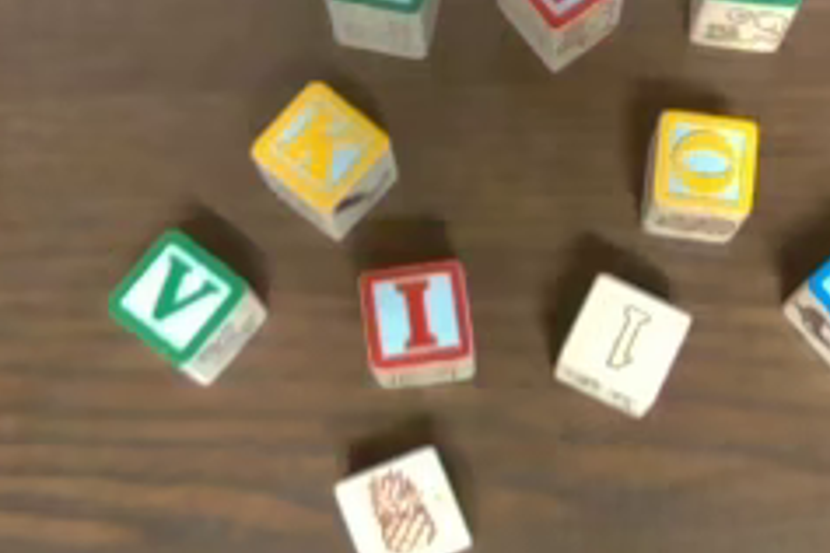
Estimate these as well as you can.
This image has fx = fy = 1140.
**Question:** If something struck the cube at x=632, y=330 on its left as seen in the photo, would the cube at x=632, y=330 move toward the middle or the edge of the frame?
a) the edge
b) the middle
**Answer:** a

**Question:** A point further along the ray from the block at x=327, y=162 past the cube at x=632, y=330 lies on which side of the cube at x=632, y=330, left or right?
a) right
b) left
**Answer:** a

